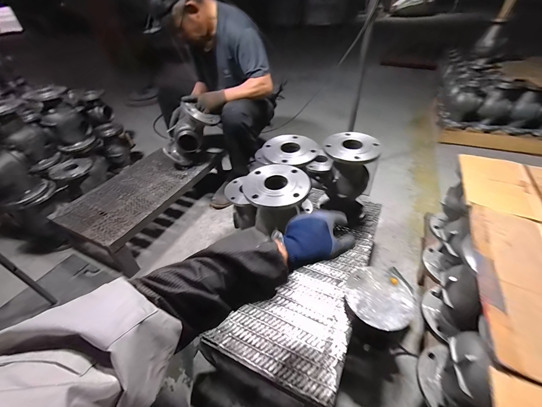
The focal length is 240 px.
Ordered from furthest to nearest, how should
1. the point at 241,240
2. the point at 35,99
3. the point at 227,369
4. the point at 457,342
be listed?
the point at 35,99
the point at 227,369
the point at 457,342
the point at 241,240

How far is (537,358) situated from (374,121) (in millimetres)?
1807

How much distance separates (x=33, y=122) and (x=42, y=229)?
47.6 centimetres

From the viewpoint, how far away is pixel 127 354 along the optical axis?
0.685ft

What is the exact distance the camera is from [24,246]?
3.705ft

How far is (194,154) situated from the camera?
3.959 ft

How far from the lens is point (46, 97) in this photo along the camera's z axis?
104.2 centimetres

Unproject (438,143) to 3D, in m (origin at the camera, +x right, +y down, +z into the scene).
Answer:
(1.148, -0.412, 1.683)

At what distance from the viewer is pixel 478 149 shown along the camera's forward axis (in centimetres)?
158.8

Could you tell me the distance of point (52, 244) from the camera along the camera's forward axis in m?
1.104

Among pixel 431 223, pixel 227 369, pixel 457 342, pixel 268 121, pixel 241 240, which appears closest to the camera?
pixel 241 240

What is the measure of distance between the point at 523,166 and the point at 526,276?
1.377 ft

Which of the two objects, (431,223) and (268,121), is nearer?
(431,223)

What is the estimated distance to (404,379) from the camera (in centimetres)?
69.7

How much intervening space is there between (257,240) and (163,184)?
0.943m

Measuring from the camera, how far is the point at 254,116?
1095 millimetres

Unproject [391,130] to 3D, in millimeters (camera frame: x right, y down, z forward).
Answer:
(913, -556, 1857)

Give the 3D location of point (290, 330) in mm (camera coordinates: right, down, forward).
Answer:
(49, 325, 628)

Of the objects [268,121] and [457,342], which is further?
[268,121]

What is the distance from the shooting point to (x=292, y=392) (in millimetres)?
530

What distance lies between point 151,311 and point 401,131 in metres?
2.064

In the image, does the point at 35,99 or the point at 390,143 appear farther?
the point at 390,143

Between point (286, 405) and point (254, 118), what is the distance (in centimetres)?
102.9
